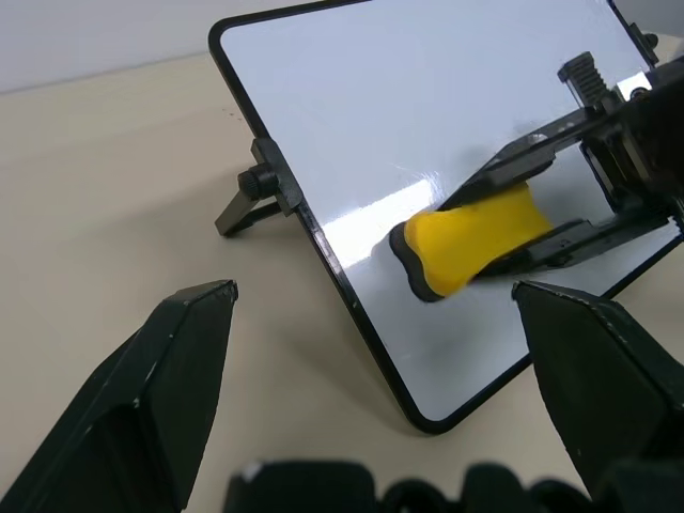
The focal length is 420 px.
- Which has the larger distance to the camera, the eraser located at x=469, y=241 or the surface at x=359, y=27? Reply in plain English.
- Seen from the camera, of the eraser located at x=469, y=241 and the surface at x=359, y=27 the further one is the surface at x=359, y=27.
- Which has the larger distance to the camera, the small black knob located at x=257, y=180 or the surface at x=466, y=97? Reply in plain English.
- Seen from the camera, of the small black knob located at x=257, y=180 and the surface at x=466, y=97 the further one is the surface at x=466, y=97.
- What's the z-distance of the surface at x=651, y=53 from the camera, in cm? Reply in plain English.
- The distance between the lens and the surface at x=651, y=53 is 28.3 cm.
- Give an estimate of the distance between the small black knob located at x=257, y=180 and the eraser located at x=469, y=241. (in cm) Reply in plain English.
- Taking depth into account, the small black knob located at x=257, y=180 and the eraser located at x=469, y=241 are 8.8 cm apart.
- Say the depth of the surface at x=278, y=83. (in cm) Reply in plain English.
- From the viewpoint of this photo, the surface at x=278, y=83 is 18.6 cm away.
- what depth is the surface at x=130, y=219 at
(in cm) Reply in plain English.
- Looking through the camera, the surface at x=130, y=219 is about 27.8 cm away.
